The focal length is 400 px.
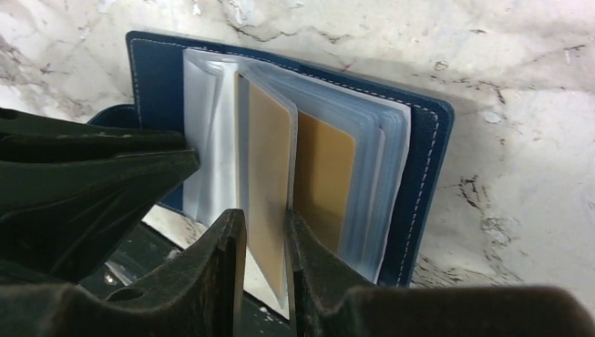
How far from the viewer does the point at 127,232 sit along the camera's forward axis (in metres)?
0.183

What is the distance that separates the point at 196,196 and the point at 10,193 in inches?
3.92

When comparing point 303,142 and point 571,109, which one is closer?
point 571,109

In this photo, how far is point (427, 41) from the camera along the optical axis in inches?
5.15

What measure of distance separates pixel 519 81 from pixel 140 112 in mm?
174

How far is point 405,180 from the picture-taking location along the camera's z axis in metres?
0.137

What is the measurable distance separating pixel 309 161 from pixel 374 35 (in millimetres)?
50

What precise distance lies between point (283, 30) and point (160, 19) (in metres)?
0.067

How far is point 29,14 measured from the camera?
23.2 cm

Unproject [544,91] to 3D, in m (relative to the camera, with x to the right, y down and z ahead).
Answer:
(0.074, -0.023, 0.121)

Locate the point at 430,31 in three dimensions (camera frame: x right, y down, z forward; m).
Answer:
(0.043, -0.044, 0.129)

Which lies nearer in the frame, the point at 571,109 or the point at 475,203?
the point at 571,109

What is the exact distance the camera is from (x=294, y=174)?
0.153 metres

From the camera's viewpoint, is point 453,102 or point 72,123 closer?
point 453,102

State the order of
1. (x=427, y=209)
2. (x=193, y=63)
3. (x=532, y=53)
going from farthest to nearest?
(x=193, y=63) > (x=427, y=209) > (x=532, y=53)

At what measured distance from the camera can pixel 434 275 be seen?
166 mm

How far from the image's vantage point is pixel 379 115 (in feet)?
0.417

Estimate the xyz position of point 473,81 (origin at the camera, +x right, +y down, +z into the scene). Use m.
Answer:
(0.056, -0.028, 0.129)

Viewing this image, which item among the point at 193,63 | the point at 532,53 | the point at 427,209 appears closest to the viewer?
the point at 532,53

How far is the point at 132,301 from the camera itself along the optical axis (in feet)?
0.218

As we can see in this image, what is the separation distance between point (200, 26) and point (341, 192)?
0.320ft

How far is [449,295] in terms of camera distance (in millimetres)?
33

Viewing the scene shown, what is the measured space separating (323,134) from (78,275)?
4.97 inches
